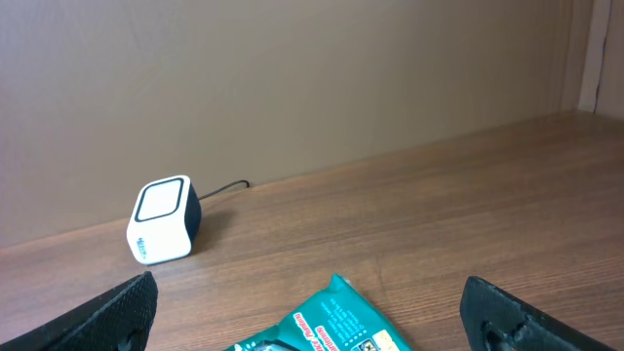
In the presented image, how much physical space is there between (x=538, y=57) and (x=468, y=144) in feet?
0.658

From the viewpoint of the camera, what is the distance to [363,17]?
524 millimetres

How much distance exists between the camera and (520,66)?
0.576 meters

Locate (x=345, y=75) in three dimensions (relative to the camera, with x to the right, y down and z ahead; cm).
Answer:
(6.5, -17.6, 56.2)

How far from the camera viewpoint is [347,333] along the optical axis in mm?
257

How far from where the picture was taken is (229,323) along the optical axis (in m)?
0.335

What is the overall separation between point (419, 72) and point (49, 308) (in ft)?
2.240

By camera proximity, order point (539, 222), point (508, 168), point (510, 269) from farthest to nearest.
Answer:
point (508, 168) → point (539, 222) → point (510, 269)

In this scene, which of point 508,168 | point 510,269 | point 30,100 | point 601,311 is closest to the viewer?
point 601,311

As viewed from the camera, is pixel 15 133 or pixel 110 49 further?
pixel 15 133

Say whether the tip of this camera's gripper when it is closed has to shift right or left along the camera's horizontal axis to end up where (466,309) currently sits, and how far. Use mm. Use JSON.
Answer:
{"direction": "right", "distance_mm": 46}

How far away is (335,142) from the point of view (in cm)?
61.5

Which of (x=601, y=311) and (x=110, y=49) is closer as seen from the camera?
(x=601, y=311)

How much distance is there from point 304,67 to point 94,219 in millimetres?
529

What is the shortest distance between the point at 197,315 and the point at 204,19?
1.443 feet

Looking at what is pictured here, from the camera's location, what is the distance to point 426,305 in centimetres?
29.9

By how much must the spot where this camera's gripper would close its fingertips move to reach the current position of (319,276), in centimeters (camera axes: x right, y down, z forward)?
(1.2, 8.4, 27.3)

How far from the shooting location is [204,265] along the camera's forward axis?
1.443 feet

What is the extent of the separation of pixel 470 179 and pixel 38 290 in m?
0.682

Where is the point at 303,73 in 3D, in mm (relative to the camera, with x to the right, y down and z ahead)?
(-9, -177, 556)

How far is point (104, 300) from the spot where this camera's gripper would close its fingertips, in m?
0.052

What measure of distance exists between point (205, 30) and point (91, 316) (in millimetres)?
536

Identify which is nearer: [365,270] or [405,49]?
[365,270]

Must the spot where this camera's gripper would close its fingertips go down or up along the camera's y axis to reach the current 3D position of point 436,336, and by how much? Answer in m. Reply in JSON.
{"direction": "down", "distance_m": 0.104}

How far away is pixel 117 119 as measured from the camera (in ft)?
1.863

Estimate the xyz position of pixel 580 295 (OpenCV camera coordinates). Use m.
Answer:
(0.236, 0.106, 0.272)

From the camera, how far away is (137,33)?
1.677ft
